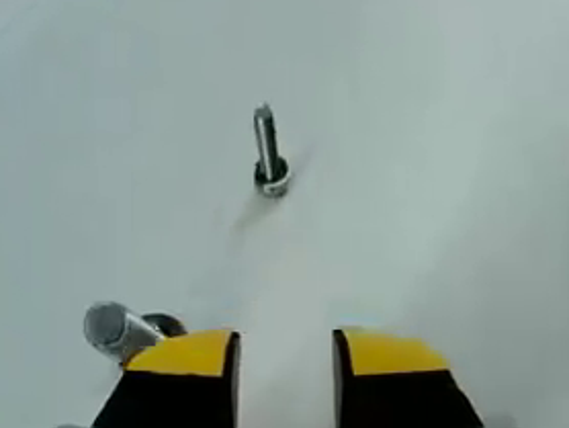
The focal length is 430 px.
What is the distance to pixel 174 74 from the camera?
0.966 ft

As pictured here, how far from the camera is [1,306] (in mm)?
214

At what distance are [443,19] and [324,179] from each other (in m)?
0.18

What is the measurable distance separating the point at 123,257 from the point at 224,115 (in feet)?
0.36

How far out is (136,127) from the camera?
273 millimetres

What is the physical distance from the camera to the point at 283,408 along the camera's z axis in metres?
0.19

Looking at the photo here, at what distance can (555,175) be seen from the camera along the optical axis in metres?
0.23

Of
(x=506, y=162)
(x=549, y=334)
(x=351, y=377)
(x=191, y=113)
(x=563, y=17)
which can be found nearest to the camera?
(x=351, y=377)

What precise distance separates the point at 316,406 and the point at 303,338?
3.4 cm

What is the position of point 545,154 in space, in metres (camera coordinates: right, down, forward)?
(0.167, -0.031, 0.239)

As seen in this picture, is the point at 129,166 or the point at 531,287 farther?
the point at 129,166

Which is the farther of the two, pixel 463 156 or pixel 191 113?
pixel 191 113

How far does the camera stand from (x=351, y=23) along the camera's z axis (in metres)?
0.31

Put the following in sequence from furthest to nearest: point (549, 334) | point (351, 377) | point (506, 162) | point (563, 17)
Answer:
point (563, 17) > point (506, 162) > point (549, 334) > point (351, 377)

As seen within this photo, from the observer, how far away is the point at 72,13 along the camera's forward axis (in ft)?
1.16

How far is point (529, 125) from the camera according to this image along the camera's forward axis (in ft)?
0.82

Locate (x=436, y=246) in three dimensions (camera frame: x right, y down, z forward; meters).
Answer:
(0.080, 0.019, 0.219)

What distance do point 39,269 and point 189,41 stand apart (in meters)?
0.20

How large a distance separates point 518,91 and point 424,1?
12.0 cm

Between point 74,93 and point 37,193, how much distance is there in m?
0.09

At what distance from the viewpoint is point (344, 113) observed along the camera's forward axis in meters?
0.27

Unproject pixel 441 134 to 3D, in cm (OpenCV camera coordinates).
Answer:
(9.8, -4.7, 25.3)

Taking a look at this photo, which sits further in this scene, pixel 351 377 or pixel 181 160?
pixel 181 160
